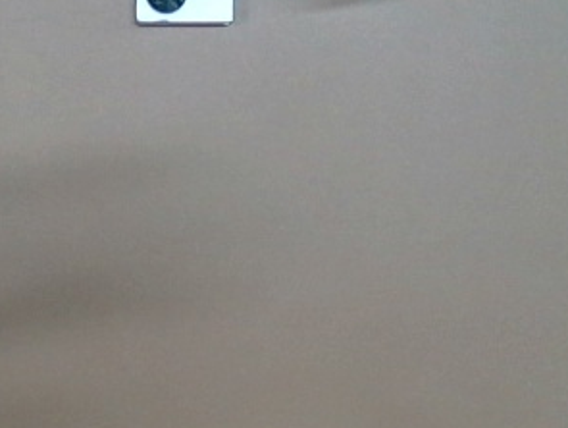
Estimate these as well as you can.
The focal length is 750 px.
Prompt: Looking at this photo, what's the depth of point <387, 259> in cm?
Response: 64.7 centimetres

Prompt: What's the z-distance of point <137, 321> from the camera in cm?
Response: 63.0 centimetres

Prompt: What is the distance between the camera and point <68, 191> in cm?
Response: 59.6 centimetres

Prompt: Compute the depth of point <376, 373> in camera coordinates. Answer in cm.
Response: 67.0 centimetres

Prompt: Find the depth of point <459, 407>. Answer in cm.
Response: 68.9 centimetres

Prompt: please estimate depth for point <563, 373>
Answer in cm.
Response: 69.4 centimetres

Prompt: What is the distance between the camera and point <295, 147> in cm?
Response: 61.5 centimetres

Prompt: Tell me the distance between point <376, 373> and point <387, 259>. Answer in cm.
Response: 10.4 centimetres

